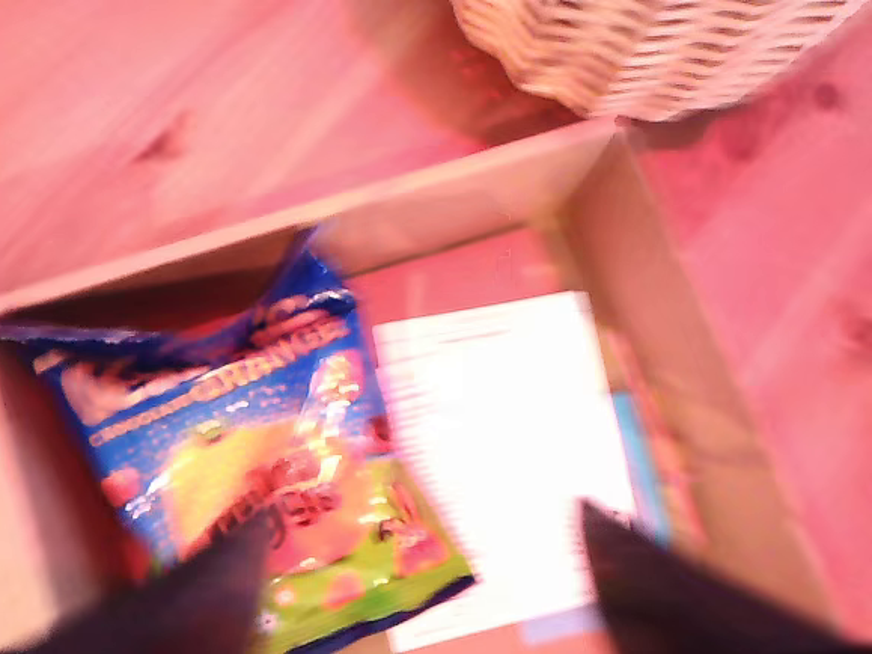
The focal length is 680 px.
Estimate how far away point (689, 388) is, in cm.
23.7
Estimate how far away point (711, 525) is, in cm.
24.5
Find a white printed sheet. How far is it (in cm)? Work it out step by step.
Position in the image: (503, 454)
Edges: (468, 310), (521, 620)
Size in pixels = √((521 - 468)² + (620 - 310)²) = 314 px
Actual size ≈ 11.4 cm
Depth = focal length · actual size / size in pixels = 680 · 11.4 / 314 = 24.7 cm
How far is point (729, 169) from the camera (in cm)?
27.7
